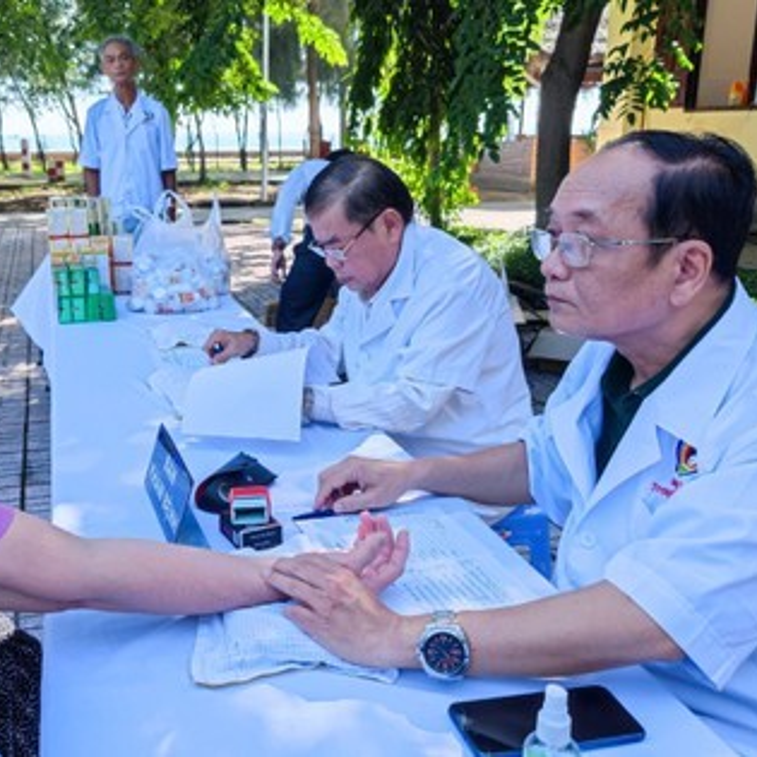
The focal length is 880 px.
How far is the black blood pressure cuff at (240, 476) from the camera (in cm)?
166.6
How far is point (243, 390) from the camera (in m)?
2.01
